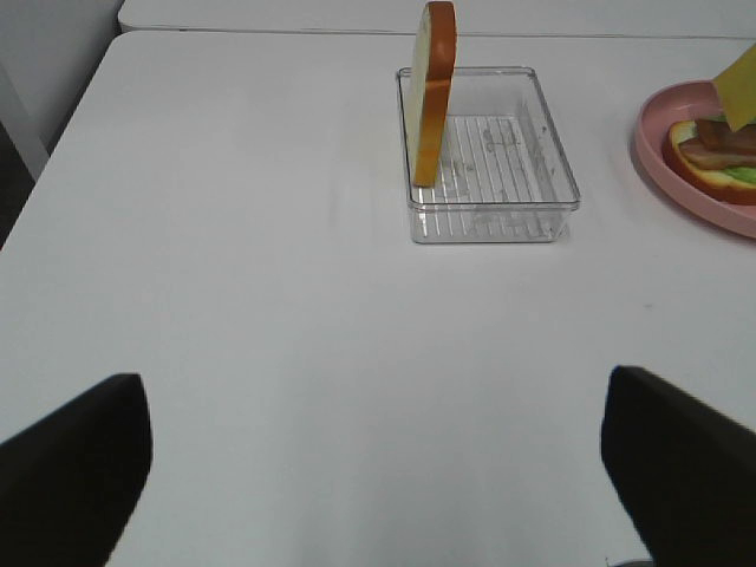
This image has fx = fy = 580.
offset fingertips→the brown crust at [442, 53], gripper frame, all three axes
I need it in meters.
right 0.055; up 0.060; forward 0.363
